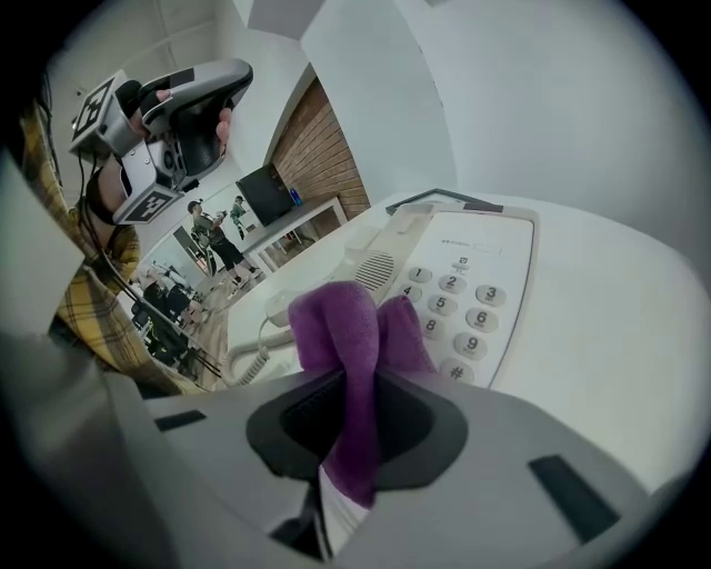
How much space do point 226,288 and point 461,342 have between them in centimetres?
452.5

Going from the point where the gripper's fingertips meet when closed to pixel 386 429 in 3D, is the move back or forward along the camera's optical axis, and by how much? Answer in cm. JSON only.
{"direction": "back", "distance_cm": 2.6}

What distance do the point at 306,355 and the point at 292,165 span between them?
1992mm

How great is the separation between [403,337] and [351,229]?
0.354 meters

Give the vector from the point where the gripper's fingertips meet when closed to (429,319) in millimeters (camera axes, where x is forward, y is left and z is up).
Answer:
(6, -57, 25)

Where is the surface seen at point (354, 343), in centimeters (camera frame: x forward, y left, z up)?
(9.6, 0.2, -3.8)

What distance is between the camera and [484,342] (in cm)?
8.6

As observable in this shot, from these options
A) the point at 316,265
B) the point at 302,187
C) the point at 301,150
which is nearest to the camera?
the point at 316,265

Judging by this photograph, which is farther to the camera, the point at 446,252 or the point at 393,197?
the point at 393,197

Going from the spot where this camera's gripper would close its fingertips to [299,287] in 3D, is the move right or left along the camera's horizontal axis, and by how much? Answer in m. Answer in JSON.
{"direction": "left", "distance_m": 0.101}

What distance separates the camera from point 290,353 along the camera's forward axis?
19.1 centimetres

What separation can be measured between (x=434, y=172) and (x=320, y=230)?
195.1 centimetres

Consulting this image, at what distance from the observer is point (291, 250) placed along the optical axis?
3.047 metres

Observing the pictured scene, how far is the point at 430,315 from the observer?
0.374 feet

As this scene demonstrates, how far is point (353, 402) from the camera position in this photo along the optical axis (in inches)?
3.54

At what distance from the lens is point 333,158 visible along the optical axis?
0.977 meters

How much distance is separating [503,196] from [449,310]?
36.8 cm

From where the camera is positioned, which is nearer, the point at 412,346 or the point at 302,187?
the point at 412,346

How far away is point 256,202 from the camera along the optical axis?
4.446ft

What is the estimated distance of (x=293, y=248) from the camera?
3.079 m

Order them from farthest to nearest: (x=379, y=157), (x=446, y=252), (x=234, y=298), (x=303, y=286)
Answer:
(x=234, y=298)
(x=379, y=157)
(x=303, y=286)
(x=446, y=252)

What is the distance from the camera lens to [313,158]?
1.144 metres

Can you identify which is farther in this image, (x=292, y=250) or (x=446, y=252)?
(x=292, y=250)

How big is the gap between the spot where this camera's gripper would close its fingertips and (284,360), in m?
0.124

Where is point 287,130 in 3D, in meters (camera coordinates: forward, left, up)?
(1.098, 0.616, 1.293)

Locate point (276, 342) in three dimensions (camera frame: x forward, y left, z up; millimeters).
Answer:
(201, 109, -83)

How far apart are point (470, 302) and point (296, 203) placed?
188.2cm
